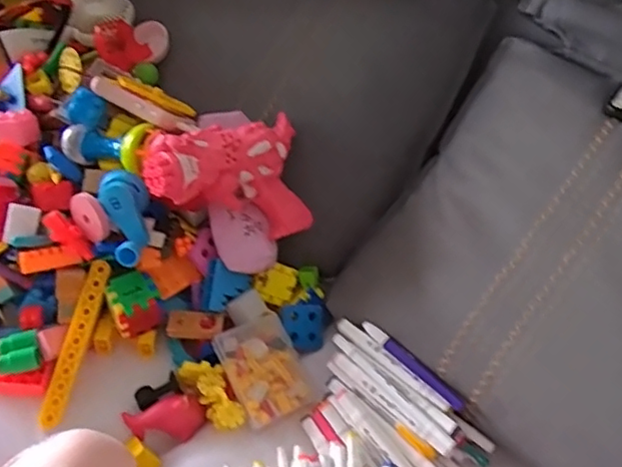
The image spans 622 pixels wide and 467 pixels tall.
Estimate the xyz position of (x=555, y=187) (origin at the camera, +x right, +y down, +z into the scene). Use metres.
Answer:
(0.247, -0.046, 0.606)

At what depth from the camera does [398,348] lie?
63.1cm

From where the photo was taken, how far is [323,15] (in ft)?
2.522

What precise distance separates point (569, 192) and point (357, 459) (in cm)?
33.6

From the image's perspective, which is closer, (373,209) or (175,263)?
(175,263)

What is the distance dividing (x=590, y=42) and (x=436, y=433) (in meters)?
0.468

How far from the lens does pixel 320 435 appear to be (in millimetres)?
618

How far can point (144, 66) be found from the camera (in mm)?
785

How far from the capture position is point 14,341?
63.1 centimetres

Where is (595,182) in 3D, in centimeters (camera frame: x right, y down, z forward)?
(28.1, -5.0, 59.3)

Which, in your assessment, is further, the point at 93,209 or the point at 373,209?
the point at 373,209

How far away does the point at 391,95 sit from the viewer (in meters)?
0.775

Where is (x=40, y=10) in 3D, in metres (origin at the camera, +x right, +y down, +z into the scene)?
(-0.370, -0.305, 0.821)

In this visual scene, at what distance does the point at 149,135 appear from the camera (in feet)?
2.147

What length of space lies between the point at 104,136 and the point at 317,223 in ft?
0.904

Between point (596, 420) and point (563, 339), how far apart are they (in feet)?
0.258

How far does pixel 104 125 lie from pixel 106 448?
36.4 centimetres

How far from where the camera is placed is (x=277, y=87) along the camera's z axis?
0.771 m

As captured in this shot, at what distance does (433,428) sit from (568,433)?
0.123 m

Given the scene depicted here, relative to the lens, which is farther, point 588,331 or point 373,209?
point 373,209

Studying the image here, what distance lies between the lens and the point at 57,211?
67.5 cm

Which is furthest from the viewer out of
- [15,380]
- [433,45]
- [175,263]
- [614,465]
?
[433,45]

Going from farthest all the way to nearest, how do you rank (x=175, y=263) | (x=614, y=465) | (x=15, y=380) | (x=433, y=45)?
(x=433, y=45), (x=175, y=263), (x=15, y=380), (x=614, y=465)
